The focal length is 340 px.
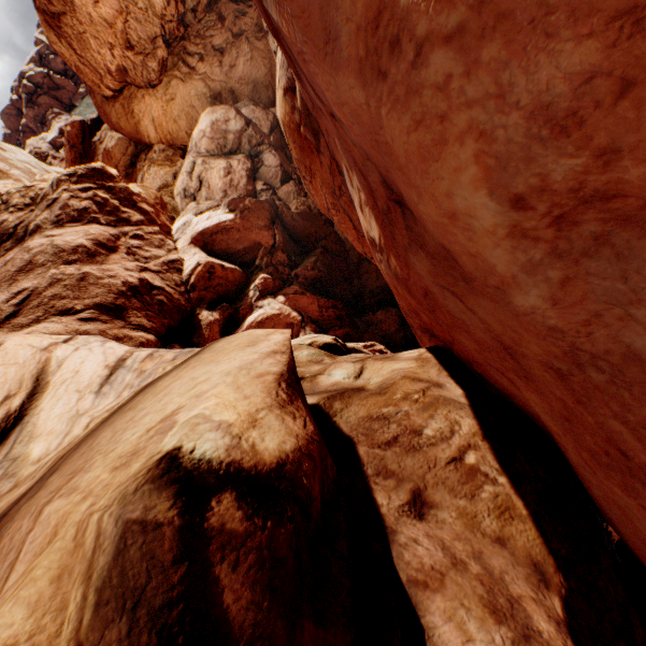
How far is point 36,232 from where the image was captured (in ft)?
64.5

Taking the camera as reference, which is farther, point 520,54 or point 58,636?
point 58,636

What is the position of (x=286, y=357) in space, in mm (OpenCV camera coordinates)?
(-467, 450, 4444)

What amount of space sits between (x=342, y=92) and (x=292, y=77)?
7587 millimetres

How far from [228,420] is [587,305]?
3405 millimetres

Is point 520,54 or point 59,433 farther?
point 59,433

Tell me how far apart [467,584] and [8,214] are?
2790 cm

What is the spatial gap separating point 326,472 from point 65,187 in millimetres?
25239

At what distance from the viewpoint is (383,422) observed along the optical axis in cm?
595

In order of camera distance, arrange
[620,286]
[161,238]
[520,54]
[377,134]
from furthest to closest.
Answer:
1. [161,238]
2. [377,134]
3. [620,286]
4. [520,54]

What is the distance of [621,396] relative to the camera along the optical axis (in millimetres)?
3017

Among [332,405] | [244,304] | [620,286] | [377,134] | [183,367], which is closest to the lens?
[620,286]

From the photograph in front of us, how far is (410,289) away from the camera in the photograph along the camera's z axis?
6.46 metres

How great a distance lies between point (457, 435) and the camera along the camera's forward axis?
559 cm

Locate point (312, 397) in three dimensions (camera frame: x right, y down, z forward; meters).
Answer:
(-0.20, 1.44, 6.59)

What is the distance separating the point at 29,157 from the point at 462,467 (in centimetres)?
5041

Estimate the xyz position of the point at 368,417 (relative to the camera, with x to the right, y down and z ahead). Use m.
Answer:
(0.81, 1.70, 6.09)

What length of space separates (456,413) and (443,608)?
9.59ft

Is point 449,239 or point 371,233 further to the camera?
point 371,233

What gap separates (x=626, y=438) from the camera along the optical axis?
3.12 metres

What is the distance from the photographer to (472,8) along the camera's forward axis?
2158mm

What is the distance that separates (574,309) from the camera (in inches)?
119

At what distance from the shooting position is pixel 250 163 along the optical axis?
30.8 m
